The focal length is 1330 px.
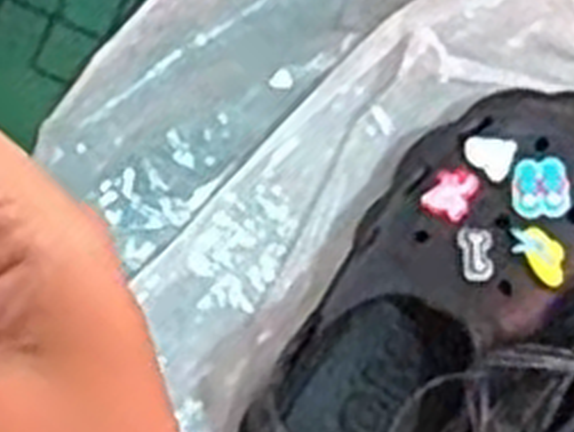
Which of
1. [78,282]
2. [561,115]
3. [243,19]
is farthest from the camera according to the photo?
[243,19]

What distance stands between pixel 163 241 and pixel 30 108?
0.099 metres

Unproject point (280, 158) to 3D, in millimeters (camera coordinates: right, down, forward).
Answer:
(-3, -28, 651)

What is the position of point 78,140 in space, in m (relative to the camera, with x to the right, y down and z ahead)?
(-0.102, -0.037, 0.662)

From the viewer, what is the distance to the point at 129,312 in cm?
26.3

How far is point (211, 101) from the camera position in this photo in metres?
0.666

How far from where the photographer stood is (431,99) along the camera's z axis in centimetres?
64.5

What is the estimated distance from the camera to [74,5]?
2.228ft

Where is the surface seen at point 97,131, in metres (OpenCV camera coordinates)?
(-0.093, -0.042, 0.663)

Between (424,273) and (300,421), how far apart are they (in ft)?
0.304

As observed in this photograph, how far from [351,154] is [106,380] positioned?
0.403 m

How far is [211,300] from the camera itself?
0.647 metres

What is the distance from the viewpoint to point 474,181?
1.911ft

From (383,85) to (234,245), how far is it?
106 mm

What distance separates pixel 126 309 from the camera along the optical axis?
263mm

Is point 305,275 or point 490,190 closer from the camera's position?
point 490,190

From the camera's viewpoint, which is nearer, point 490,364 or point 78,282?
point 78,282

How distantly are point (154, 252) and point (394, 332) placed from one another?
0.131 m

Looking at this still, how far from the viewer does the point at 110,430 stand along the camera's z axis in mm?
257

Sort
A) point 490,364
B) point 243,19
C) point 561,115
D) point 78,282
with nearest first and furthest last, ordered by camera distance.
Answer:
point 78,282 < point 490,364 < point 561,115 < point 243,19

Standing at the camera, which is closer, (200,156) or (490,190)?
(490,190)

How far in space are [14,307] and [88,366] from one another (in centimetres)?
1.8

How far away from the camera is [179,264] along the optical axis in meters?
0.648
